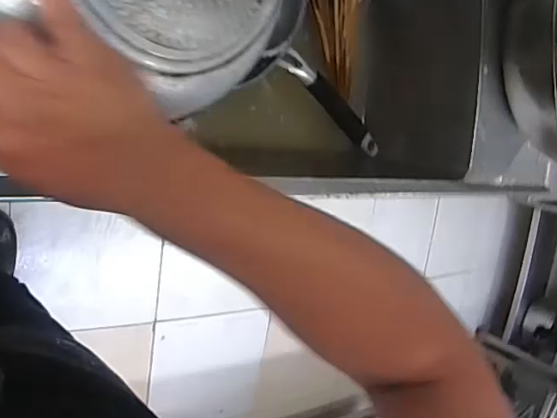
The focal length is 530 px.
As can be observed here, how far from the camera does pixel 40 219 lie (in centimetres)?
120.6

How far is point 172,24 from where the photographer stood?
11.83 inches

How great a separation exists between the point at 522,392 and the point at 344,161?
2267mm

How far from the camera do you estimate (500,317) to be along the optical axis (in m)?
2.688

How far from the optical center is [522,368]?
2.433 meters

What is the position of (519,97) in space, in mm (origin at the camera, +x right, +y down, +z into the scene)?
(342, -147, 669)

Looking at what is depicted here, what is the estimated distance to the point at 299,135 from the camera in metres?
0.754

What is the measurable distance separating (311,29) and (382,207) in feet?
4.539

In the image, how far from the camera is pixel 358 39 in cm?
77.8

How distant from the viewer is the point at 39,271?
3.961 ft

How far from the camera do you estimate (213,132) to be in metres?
0.709

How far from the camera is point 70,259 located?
1.265m

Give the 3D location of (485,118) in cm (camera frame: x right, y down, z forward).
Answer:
(29.7, -12.3, 69.9)

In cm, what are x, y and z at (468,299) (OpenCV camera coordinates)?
(99.5, 45.0, 258.2)
